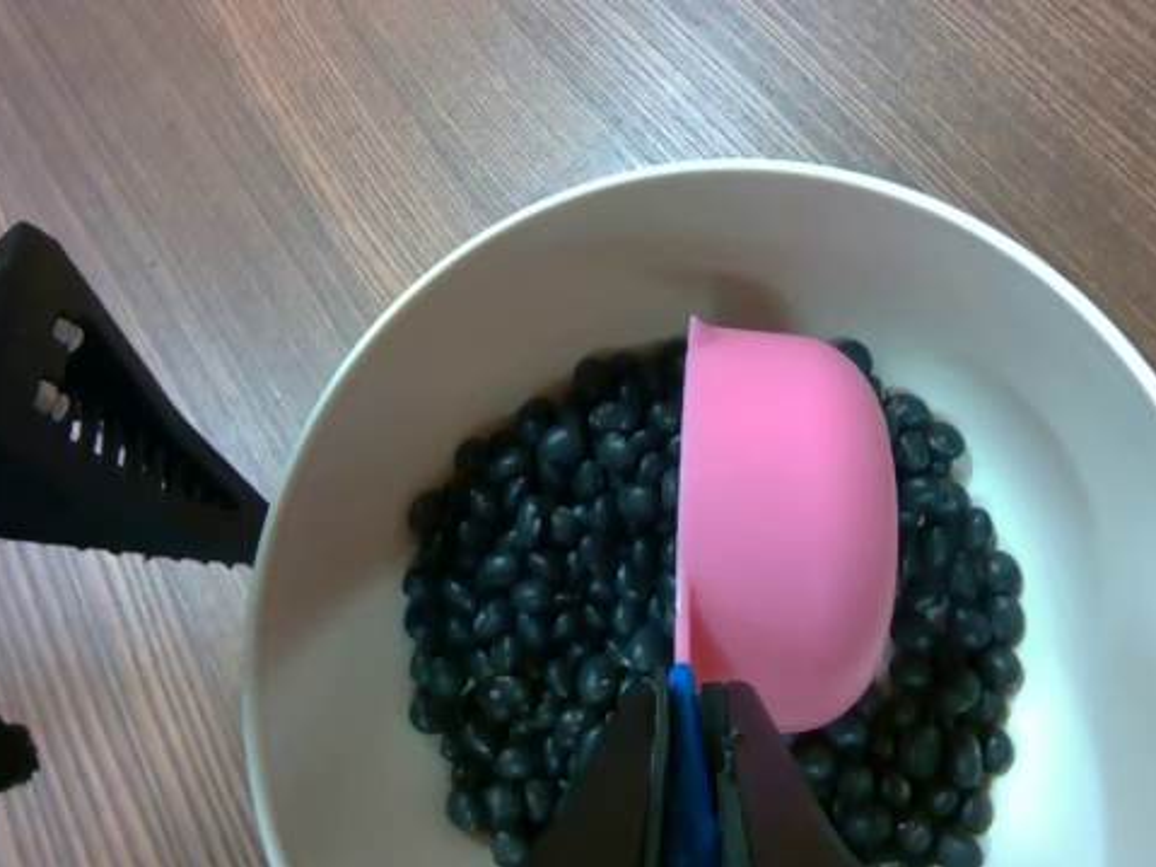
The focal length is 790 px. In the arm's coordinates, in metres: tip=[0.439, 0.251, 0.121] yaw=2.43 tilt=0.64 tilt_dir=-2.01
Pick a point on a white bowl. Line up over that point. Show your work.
White bowl: at (1116, 532)
Going straight down, the gripper lands at: (692, 720)
Gap right in the picture ~ 0.065 m
Gap up in the picture ~ 0.026 m
Picture right, in the arm's axes = (cos(yaw), sin(yaw)) = (cos(2.43), sin(2.43)) = (-0.757, 0.653)
Picture up, in the arm's axes = (-sin(yaw), cos(yaw)) = (-0.653, -0.757)
Move = gap right * picture right + gap up * picture up = 0.065 * (-0.757, 0.653) + 0.026 * (-0.653, -0.757) = (-0.066, 0.023) m
Goal = tip + move = (0.439, 0.251) + (-0.066, 0.023) = (0.373, 0.274) m
Distance to move = sqrt((-0.066)**2 + 0.023**2) = 0.070 m
Already lined up (within 0.02 m)? 0.070 >= 0.02, so no
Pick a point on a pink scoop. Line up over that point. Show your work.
Pink scoop: at (780, 532)
Going straight down, the gripper lands at: (692, 720)
Gap right in the picture ~ 0.008 m
Gap up in the picture ~ 0.024 m
Picture right, in the arm's axes = (cos(yaw), sin(yaw)) = (cos(2.43), sin(2.43)) = (-0.757, 0.653)
Picture up, in the arm's axes = (-sin(yaw), cos(yaw)) = (-0.653, -0.757)
Move = gap right * picture right + gap up * picture up = 0.008 * (-0.757, 0.653) + 0.024 * (-0.653, -0.757) = (-0.022, -0.013) m
Goal = tip + move = (0.439, 0.251) + (-0.022, -0.013) = (0.417, 0.238) m
Distance to move = sqrt((-0.022)**2 + (-0.013)**2) = 0.026 m
Already lined up (within 0.02 m)? 0.026 >= 0.02, so no
